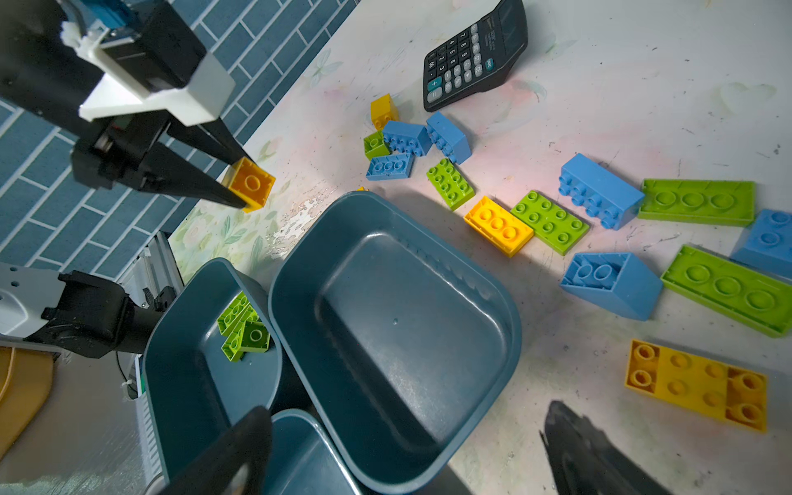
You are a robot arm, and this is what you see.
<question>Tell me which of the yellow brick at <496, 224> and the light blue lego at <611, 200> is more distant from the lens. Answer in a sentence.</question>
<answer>Of the pair the yellow brick at <496, 224> and the light blue lego at <611, 200>, the one farther out is the yellow brick.</answer>
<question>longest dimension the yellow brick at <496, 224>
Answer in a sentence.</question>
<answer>Measured along its longest side, the yellow brick at <496, 224> is about 2.6 inches.</answer>
